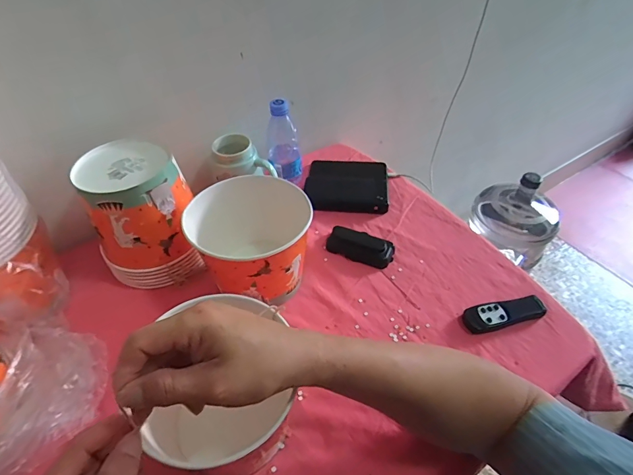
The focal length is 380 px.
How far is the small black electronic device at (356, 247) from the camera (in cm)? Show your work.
Edges: (328, 237), (393, 259)
True size ≈ 11.1 cm
Apparent size = √((393 - 328)² + (259 - 237)²) = 69 px
Distance from the camera = focal length × true size / apparent size = 380 × 11.1 / 69 = 61.1 cm
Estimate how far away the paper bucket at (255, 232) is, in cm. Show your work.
Edges: (181, 217), (313, 217)
True size ≈ 18.7 cm
Apparent size = 313 - 181 = 132 px
Distance from the camera = focal length × true size / apparent size = 380 × 18.7 / 132 = 53.8 cm
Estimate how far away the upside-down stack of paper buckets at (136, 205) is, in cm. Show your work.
Edges: (111, 141), (172, 284)
True size ≈ 22.9 cm
Apparent size = √((172 - 111)² + (284 - 141)²) = 155 px
Distance from the camera = focal length × true size / apparent size = 380 × 22.9 / 155 = 56.1 cm
